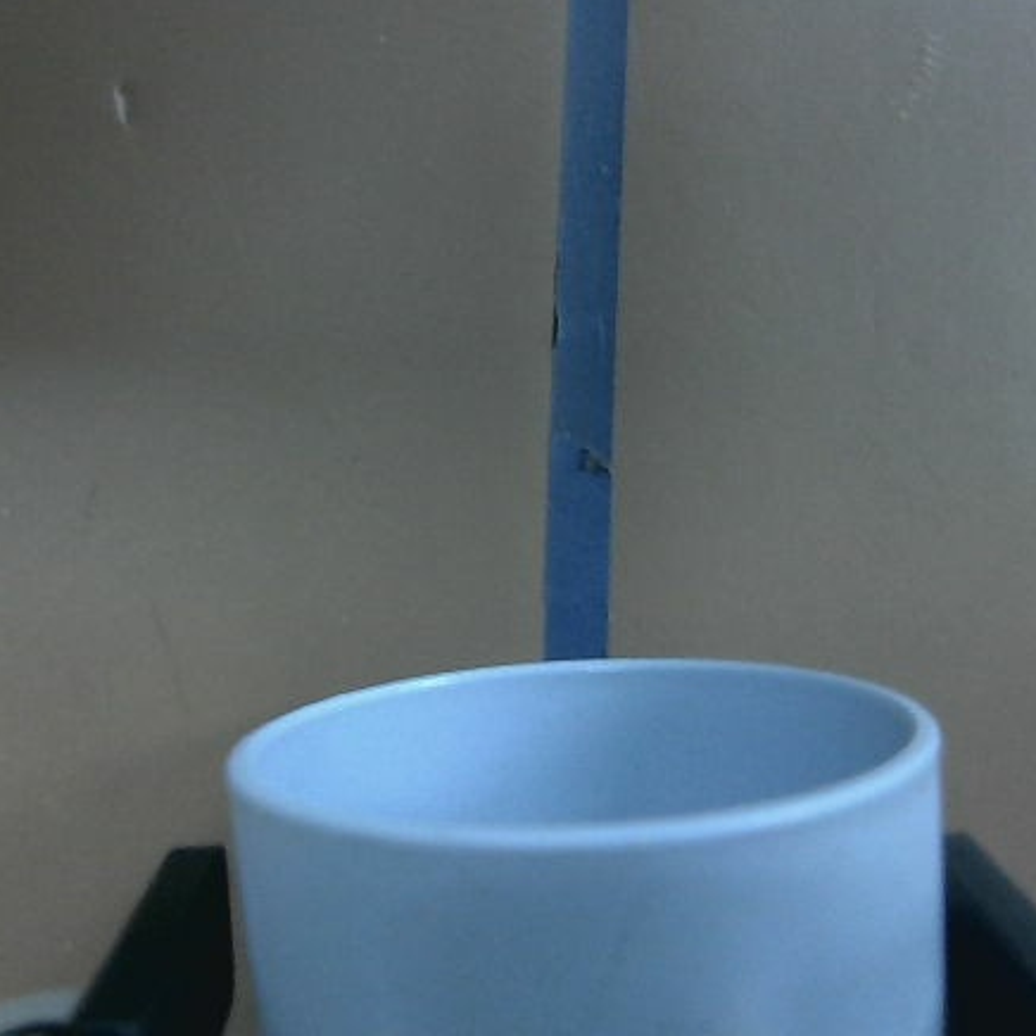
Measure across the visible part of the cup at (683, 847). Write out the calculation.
Real size: about 8.9 cm
Edges: (236, 847), (942, 847)
Apparent size = 942 - 236 = 706 px
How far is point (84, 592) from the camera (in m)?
0.163
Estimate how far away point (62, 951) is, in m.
0.158
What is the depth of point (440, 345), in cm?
17.2
